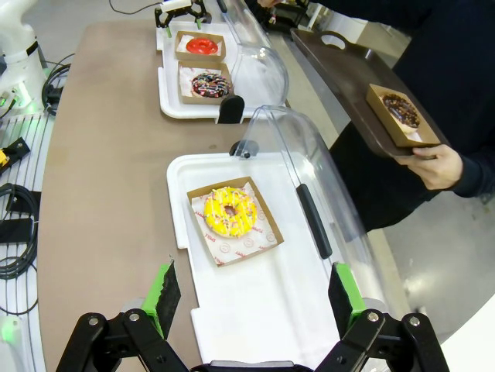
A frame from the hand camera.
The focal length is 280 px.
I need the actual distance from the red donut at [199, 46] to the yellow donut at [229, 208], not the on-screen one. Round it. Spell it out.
Fifty-two centimetres.
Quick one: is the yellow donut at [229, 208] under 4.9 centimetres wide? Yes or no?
No.
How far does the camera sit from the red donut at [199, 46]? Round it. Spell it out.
Seventy-two centimetres.
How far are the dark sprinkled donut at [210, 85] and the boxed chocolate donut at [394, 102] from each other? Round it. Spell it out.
Forty-one centimetres.
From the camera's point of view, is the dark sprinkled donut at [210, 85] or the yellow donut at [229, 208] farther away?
The dark sprinkled donut.
